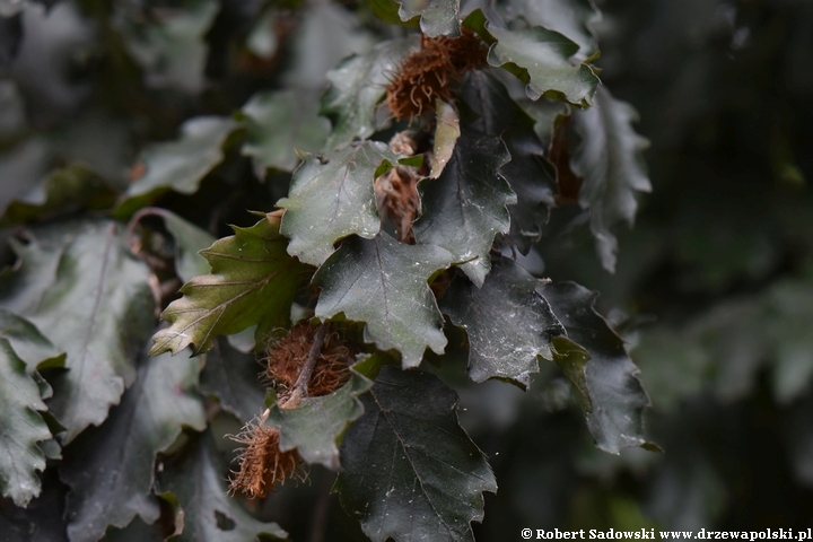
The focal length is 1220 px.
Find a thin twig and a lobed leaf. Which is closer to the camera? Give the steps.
Thin twig: pixel (307, 368), depth ~ 30.3 cm
Lobed leaf: pixel (93, 318), depth ~ 36.1 cm
Depths: 30.3 < 36.1
Answer: thin twig
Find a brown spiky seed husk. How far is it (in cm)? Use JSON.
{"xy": [433, 73], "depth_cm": 33.4}
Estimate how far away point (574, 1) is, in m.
0.371
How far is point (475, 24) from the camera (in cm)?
32.7
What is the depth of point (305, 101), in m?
0.438
